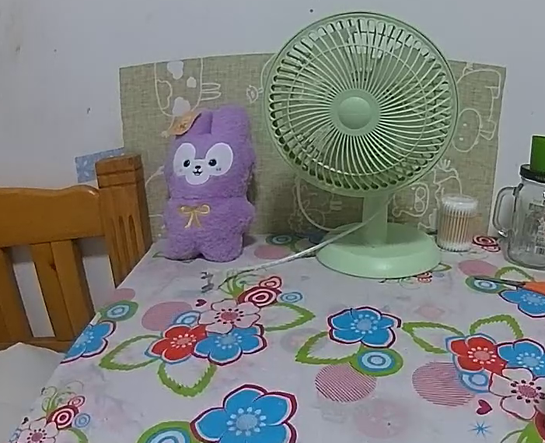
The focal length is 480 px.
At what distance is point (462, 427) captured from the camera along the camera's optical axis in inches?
12.67

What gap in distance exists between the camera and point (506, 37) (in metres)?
0.646

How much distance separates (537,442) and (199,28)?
69.3 cm

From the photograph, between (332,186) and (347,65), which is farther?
(332,186)

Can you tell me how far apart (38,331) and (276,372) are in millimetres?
660

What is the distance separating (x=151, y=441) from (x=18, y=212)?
0.589 meters

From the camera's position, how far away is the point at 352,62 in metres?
0.491

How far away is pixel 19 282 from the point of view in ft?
2.751

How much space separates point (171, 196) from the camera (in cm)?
69.1

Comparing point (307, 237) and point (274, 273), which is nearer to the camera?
point (274, 273)

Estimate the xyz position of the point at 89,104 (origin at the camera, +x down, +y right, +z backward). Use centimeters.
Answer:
(-20.4, -30.8, -74.4)

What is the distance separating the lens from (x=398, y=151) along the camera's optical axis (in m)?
0.508

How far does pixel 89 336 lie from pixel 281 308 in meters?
0.224

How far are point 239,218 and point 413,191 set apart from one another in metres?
0.278

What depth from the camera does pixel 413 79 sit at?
47.8cm

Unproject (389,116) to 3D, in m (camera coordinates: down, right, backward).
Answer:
(-0.115, 0.119, -0.493)

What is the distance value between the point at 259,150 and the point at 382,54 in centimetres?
30.1

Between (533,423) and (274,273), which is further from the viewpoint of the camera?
(274,273)

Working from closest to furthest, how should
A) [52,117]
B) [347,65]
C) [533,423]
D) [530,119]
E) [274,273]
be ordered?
[533,423], [347,65], [274,273], [530,119], [52,117]

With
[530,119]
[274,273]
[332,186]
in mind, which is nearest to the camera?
[332,186]

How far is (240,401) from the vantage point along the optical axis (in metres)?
0.381

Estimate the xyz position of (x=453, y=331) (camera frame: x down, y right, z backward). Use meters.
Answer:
(0.111, 0.186, -0.458)

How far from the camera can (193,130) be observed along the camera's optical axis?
2.289ft
